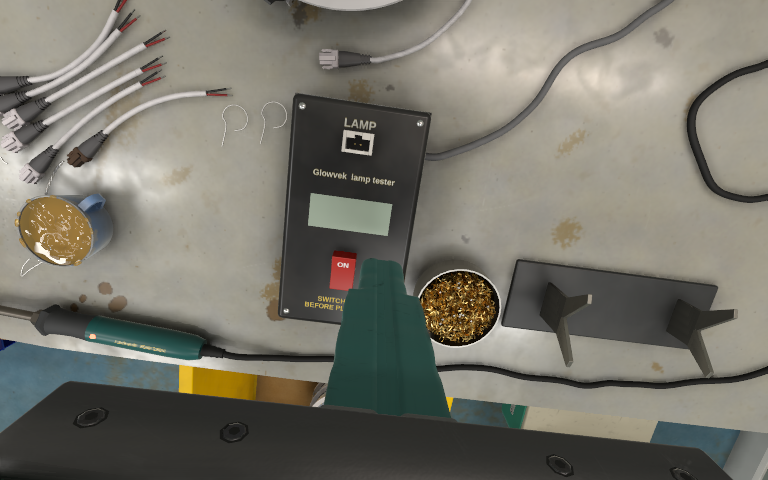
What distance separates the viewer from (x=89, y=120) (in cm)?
27.1

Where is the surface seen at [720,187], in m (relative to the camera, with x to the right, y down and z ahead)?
(0.260, -0.041, 0.290)

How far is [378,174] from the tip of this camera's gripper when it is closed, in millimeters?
74

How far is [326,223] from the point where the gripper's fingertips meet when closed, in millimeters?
66

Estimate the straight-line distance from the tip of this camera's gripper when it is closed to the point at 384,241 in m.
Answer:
0.053

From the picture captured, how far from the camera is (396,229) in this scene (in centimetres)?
25.3

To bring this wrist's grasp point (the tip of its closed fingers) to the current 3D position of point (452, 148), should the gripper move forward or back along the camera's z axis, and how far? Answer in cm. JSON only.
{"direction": "forward", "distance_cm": 7.3}

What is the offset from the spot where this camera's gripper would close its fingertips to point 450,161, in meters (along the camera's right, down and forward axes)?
(0.053, -0.081, 0.076)

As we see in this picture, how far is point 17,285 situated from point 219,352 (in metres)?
0.173

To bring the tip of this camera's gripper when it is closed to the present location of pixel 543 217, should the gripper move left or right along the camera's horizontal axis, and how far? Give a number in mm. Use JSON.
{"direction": "right", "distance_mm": 128}

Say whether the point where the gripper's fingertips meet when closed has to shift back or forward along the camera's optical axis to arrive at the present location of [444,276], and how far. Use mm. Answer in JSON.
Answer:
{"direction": "forward", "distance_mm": 85}

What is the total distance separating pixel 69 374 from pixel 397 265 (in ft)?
4.813

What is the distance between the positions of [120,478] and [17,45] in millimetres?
342

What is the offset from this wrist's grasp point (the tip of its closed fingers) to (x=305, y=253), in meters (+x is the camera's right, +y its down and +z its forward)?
(-0.051, -0.013, 0.050)

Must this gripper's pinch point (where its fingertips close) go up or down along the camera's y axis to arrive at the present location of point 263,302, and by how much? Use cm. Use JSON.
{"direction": "down", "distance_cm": 3.0}

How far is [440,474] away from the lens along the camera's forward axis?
63 millimetres

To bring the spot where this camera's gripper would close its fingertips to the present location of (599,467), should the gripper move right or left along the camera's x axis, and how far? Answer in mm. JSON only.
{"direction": "right", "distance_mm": 42}

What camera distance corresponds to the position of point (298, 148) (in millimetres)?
239

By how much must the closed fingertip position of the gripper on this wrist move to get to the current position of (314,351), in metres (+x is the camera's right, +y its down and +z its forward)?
(-0.058, 0.074, 0.117)

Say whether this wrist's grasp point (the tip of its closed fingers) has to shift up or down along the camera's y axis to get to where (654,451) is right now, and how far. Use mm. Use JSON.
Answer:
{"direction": "down", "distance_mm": 20}
